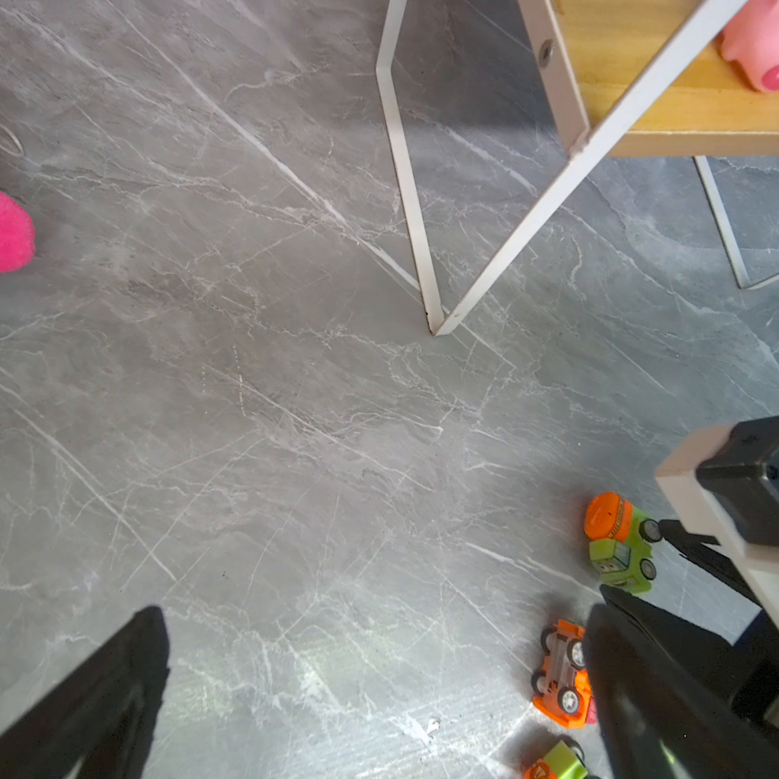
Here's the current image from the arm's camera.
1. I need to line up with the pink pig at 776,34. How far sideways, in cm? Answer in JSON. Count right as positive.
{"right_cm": 13.6}
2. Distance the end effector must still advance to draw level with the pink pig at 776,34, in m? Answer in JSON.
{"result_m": 0.121}
